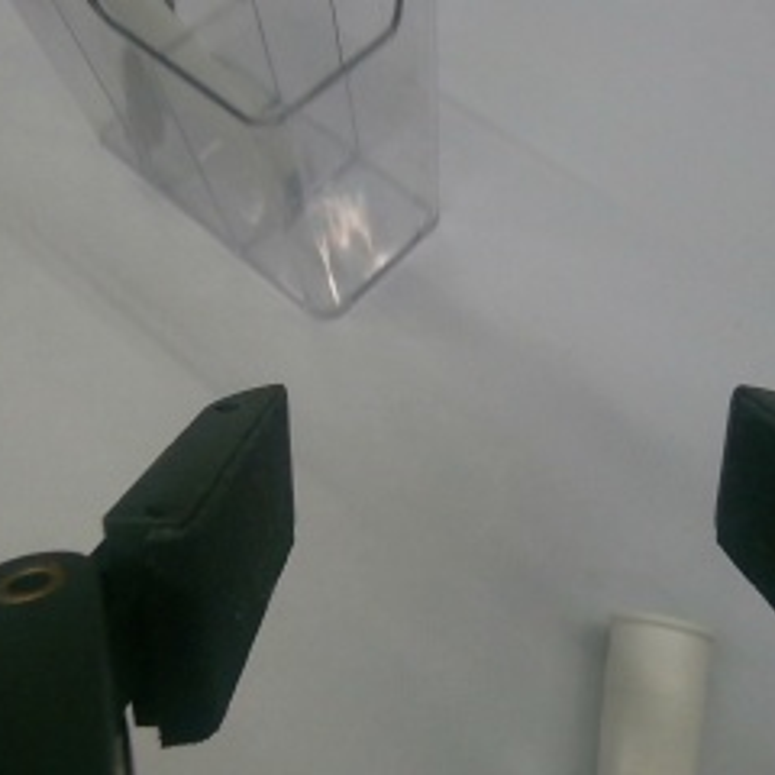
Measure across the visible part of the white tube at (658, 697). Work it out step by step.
True size ≈ 2.2 cm
Edge pixels: (606, 693), (702, 702)
Apparent size = √((702 − 606)² + (702 − 693)²) = 96 px
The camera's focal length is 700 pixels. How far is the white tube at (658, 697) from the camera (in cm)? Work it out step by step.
Distance = focal length × true size / apparent size = 700 × 2.2 / 96 = 16.0 cm
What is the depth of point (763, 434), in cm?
8.9
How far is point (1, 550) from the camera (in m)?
0.20
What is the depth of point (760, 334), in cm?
22.8
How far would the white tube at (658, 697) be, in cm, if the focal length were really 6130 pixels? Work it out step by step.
Distance = focal length × true size / apparent size = 6130 × 2.2 / 96 = 140.5 cm
